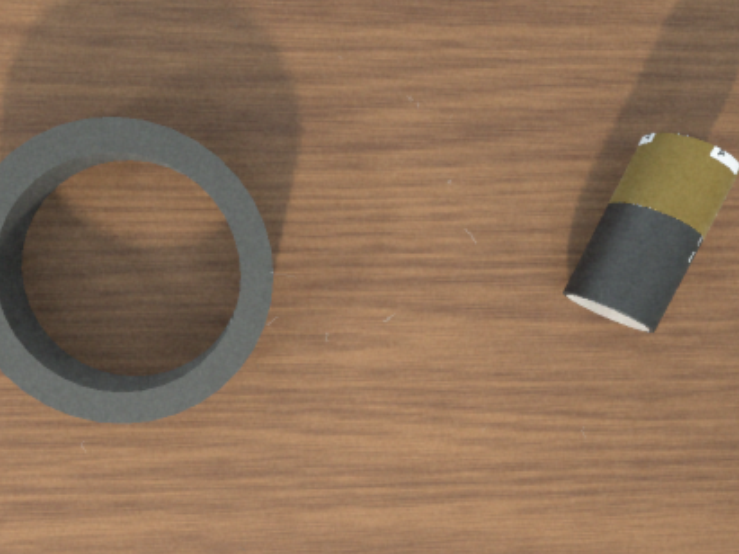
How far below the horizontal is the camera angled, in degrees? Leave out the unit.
79
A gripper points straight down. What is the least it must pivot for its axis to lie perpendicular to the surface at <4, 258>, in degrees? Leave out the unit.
90
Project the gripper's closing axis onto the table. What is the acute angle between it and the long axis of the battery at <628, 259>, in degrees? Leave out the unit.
65
